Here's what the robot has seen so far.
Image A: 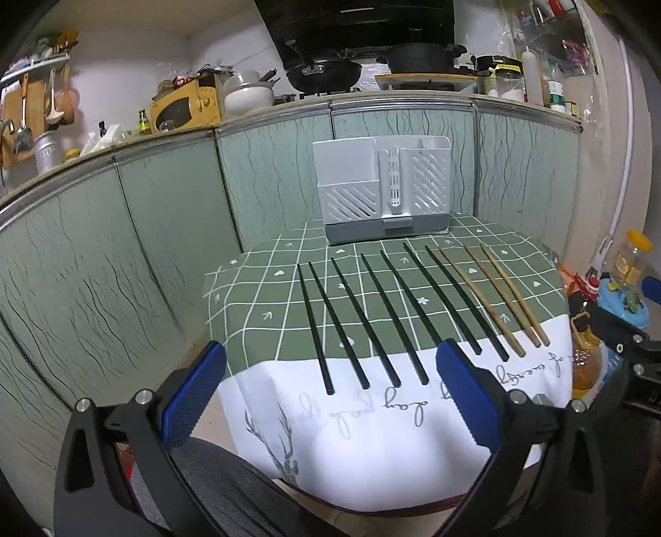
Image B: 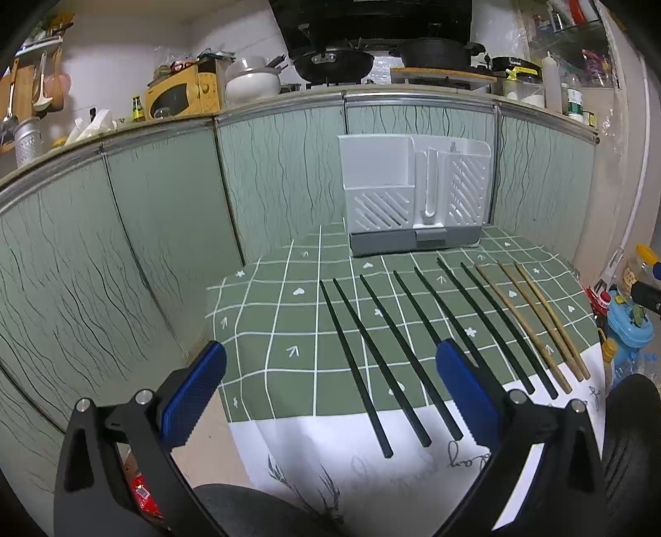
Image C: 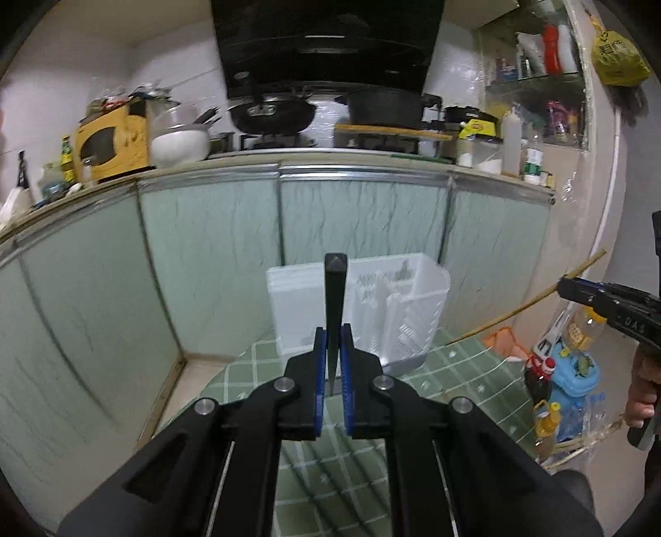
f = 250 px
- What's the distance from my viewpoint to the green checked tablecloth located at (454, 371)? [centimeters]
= 39.3
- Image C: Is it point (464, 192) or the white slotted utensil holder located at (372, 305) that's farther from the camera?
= point (464, 192)
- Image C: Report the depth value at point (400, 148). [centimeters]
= 84.1
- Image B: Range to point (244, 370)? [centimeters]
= 24.3
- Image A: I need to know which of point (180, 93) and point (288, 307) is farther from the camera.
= point (180, 93)
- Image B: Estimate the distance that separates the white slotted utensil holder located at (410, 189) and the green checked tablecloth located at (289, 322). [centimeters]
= 24.7
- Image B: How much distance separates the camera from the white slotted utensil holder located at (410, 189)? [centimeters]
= 34.1
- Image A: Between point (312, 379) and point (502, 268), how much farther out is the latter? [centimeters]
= 11.2
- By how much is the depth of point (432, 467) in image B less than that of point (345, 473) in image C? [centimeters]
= 10.8
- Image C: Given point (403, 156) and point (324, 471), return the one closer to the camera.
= point (324, 471)
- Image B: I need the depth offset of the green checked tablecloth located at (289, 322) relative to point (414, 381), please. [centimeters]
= 7.6
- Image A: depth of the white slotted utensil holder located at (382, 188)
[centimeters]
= 41.0
